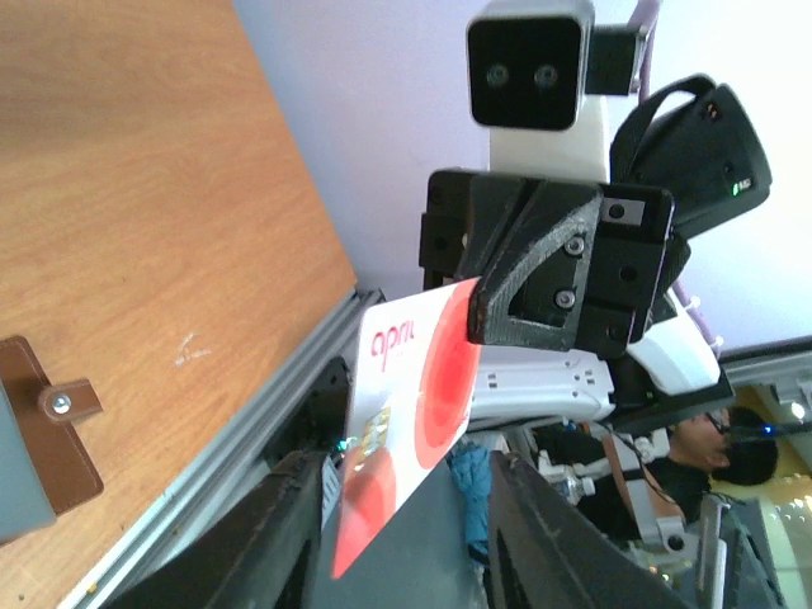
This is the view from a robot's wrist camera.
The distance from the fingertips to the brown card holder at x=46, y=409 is 25 cm.
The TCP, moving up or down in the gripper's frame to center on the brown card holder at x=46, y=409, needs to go 9 cm down.
